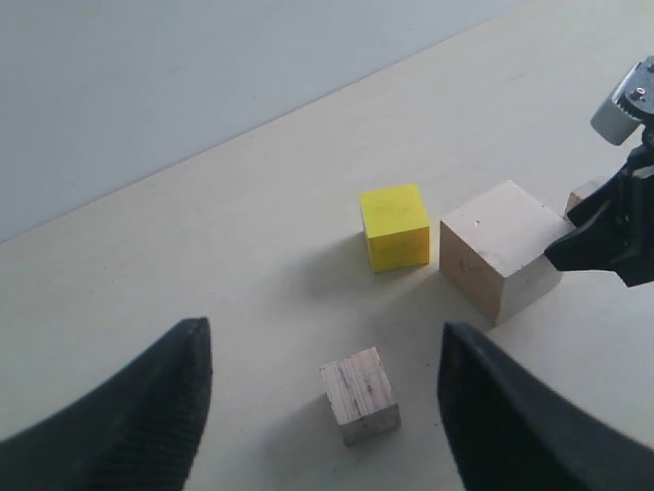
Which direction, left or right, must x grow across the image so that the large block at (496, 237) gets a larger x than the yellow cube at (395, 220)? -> right
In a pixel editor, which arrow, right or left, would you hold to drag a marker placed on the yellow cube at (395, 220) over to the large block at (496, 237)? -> right
